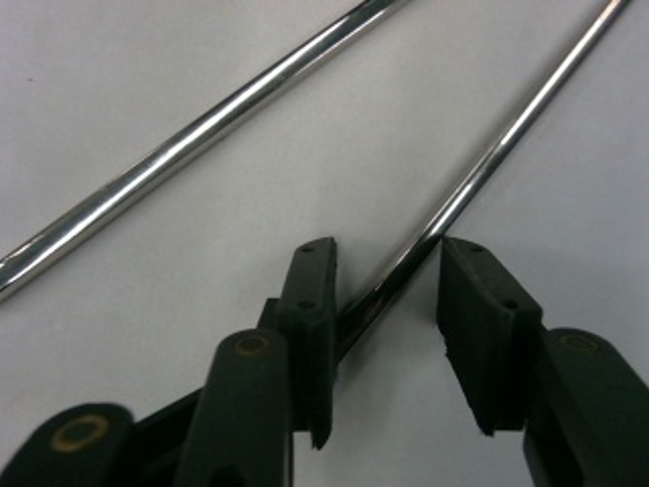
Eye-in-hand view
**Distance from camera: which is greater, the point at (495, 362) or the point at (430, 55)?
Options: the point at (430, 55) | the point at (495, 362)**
the point at (430, 55)

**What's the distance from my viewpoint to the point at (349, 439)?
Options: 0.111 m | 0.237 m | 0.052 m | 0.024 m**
0.111 m

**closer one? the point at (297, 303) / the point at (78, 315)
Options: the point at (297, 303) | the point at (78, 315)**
the point at (297, 303)

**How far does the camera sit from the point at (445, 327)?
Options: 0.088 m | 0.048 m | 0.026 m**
0.088 m

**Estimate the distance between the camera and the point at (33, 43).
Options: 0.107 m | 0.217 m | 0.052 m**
0.107 m

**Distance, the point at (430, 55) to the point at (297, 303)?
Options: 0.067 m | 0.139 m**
0.067 m

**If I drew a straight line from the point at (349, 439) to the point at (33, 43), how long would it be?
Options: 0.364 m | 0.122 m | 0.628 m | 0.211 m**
0.122 m

